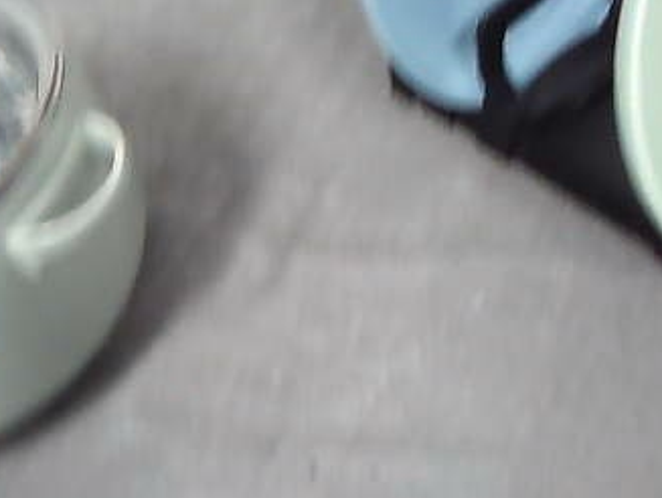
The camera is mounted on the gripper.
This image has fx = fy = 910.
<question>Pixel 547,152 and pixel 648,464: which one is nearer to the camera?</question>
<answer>Pixel 648,464</answer>
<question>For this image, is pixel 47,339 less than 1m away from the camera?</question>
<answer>Yes</answer>
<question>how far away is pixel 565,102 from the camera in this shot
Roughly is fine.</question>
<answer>0.52m</answer>
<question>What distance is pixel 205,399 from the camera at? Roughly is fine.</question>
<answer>0.45m</answer>
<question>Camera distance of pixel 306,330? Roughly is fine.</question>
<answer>0.47m</answer>
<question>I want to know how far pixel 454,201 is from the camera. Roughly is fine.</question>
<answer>0.51m</answer>
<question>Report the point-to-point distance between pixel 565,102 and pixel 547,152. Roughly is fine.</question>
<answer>0.04m</answer>
